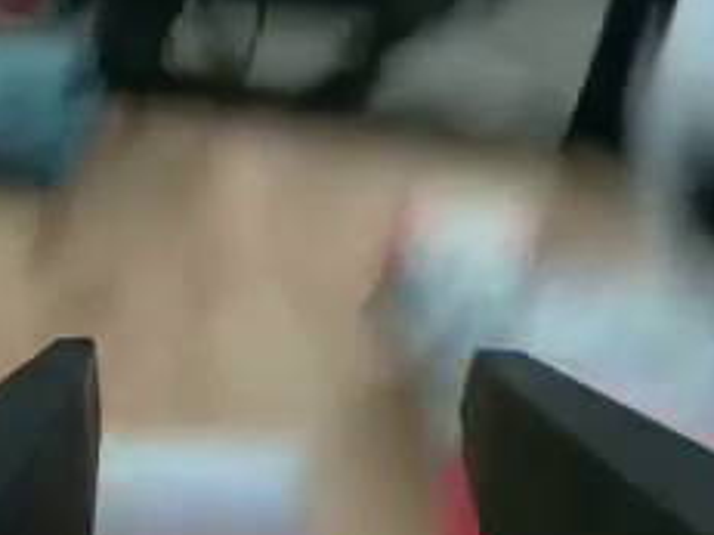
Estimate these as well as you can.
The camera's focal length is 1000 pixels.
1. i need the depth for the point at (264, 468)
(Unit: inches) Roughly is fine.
13 inches
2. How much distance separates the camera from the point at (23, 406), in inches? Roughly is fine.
3 inches
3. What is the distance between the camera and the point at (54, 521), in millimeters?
81 millimeters
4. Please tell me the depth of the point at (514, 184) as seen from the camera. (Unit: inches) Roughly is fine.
29 inches
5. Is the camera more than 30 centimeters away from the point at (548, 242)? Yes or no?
Yes
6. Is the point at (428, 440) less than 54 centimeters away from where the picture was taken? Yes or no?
Yes
